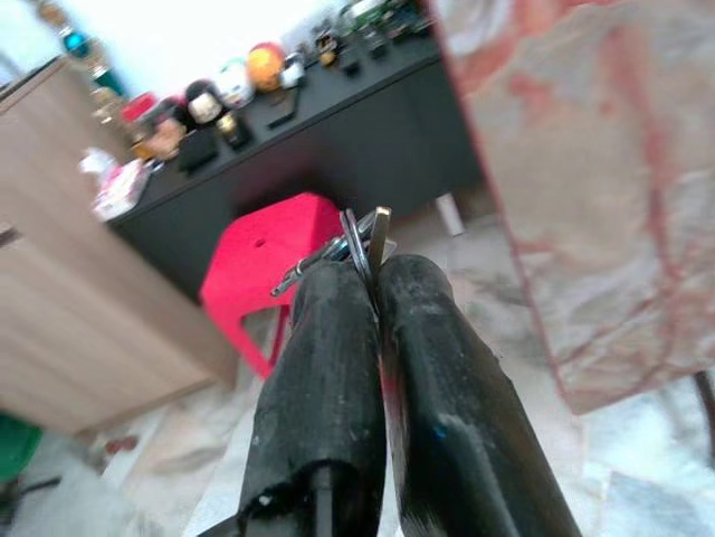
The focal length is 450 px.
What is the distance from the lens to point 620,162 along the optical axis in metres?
0.396

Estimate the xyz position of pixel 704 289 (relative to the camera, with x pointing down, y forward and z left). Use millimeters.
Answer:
(28, 508, -402)

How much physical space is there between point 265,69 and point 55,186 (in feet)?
1.897

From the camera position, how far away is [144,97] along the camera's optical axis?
1.142 m

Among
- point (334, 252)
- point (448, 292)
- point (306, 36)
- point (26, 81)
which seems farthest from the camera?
point (306, 36)

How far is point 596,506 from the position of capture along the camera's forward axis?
0.743m

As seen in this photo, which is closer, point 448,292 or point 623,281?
point 448,292

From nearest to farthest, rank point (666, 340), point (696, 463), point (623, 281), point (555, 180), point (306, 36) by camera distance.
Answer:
point (555, 180) < point (623, 281) < point (666, 340) < point (696, 463) < point (306, 36)

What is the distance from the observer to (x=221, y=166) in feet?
3.347

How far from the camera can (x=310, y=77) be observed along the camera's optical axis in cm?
116.5

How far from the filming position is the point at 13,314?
1.008 metres

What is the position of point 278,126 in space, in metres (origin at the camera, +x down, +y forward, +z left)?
(-0.315, 1.016, 0.178)

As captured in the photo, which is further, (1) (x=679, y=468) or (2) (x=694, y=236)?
(1) (x=679, y=468)

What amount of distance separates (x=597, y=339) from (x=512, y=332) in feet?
1.577

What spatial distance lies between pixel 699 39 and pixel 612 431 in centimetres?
69.5

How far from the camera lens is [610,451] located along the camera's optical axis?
0.784 meters

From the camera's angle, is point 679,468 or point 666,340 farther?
point 679,468

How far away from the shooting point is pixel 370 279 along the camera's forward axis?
3.64 inches

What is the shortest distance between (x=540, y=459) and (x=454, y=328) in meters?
0.021

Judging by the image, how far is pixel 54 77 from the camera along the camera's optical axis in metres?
1.141

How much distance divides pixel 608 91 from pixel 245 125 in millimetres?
846

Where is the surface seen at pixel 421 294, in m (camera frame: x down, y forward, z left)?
(0.005, 0.076, -0.011)

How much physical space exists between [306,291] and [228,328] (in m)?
0.908
